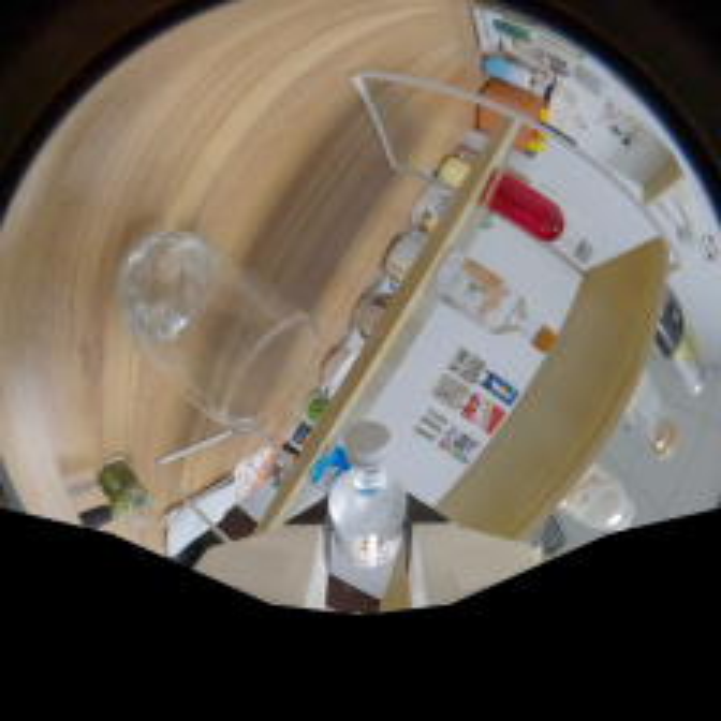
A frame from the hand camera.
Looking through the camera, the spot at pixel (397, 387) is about 80.0 inches away.
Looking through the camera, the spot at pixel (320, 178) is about 9.6 inches away.
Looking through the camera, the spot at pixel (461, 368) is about 74.4 inches away.
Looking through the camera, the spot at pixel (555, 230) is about 6.0 inches away.
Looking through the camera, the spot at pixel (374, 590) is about 89.8 inches away.
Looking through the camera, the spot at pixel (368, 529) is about 3.9 inches away.
